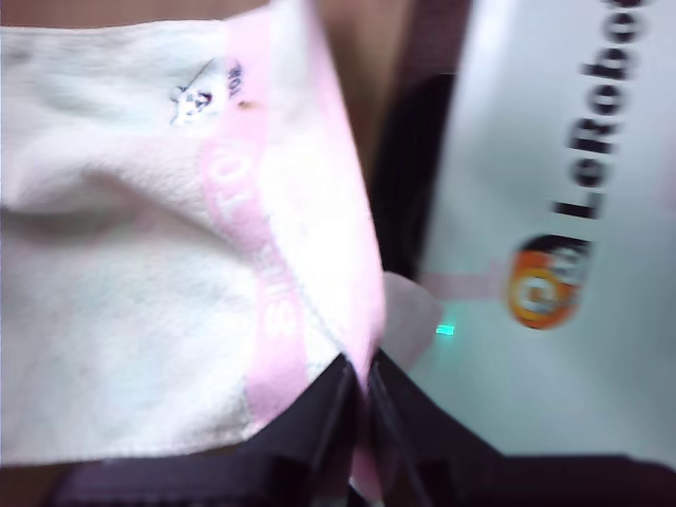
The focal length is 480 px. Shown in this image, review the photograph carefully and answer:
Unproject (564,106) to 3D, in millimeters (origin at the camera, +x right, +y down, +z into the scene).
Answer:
(106, -74, 232)

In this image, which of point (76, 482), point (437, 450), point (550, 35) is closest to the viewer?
point (76, 482)

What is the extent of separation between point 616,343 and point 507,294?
5.6 centimetres

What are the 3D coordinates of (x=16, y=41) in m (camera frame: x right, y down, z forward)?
(-0.171, -0.113, 0.248)

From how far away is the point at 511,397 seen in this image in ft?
0.79

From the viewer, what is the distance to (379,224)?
0.799 feet

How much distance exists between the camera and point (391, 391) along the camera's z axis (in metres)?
0.10

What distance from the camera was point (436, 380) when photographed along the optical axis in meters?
0.24

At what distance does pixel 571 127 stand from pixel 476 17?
0.07 meters

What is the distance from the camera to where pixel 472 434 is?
8.7cm

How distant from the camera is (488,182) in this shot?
23.8cm

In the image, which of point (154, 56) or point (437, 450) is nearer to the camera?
point (437, 450)

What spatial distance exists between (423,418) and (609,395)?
0.19 meters

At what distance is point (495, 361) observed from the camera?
0.787ft

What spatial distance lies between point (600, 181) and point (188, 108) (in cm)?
20.5

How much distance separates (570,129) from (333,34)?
4.95 inches

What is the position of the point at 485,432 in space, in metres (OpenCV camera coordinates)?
(0.070, 0.087, 0.241)

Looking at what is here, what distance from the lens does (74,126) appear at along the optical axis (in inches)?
9.51

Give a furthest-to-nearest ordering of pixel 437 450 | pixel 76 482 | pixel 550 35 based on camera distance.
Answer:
1. pixel 550 35
2. pixel 437 450
3. pixel 76 482

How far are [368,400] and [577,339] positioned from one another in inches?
6.37

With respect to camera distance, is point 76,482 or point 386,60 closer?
point 76,482

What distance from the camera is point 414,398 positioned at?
0.10 metres

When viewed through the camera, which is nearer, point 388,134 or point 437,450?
point 437,450
